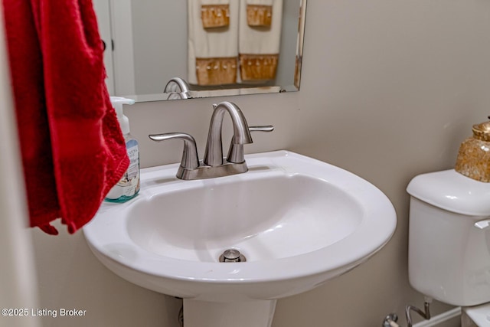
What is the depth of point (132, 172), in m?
0.759
